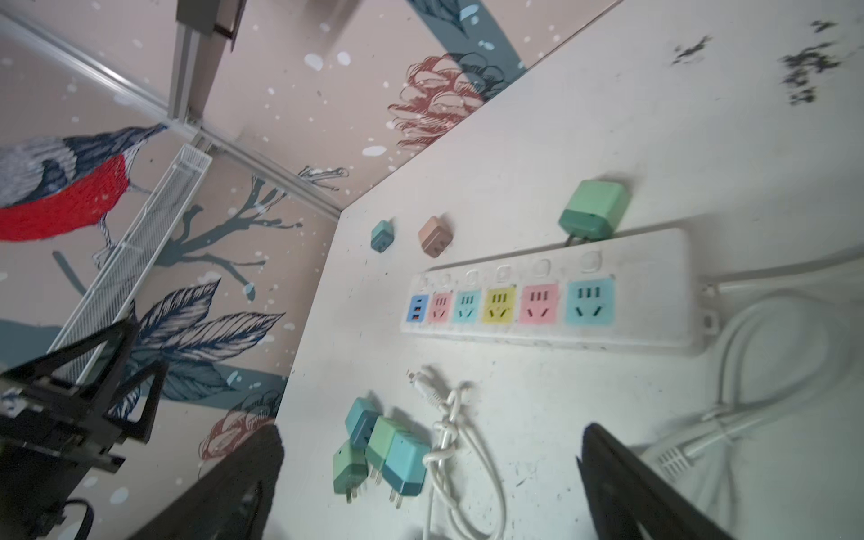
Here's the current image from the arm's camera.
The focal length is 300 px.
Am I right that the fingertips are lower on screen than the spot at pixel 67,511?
No.

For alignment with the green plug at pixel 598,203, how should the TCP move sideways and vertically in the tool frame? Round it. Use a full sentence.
The horizontal and vertical correction to target the green plug at pixel 598,203 is 15 centimeters right and 1 centimeter up.

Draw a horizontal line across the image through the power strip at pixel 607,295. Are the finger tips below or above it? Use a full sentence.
The finger tips appear below the power strip at pixel 607,295 in the image.

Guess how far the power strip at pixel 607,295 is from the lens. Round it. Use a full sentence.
The distance between the lens and the power strip at pixel 607,295 is 22 centimeters.

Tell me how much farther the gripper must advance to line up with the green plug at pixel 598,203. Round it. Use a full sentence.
The axial distance from the jaws to the green plug at pixel 598,203 is 19 centimeters.

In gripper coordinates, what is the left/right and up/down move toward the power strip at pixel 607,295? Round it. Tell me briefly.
It's 13 centimeters right and 3 centimeters down.

